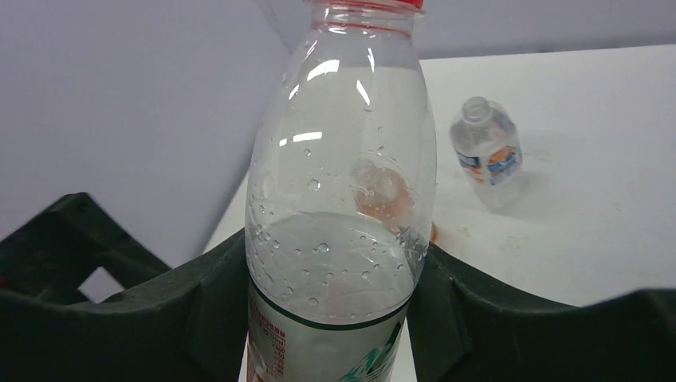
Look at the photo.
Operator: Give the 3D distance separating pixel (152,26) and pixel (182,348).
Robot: Approximately 27.4 inches
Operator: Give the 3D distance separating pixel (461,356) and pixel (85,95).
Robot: Approximately 26.3 inches
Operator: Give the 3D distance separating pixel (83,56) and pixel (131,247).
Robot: Approximately 18.8 inches
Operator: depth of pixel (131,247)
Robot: Approximately 9.0 inches
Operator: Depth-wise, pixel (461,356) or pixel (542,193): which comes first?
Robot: Pixel (461,356)
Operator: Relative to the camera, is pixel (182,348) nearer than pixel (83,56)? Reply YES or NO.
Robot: YES
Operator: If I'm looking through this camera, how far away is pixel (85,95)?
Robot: Approximately 21.7 inches
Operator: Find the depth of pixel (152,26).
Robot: Approximately 24.2 inches
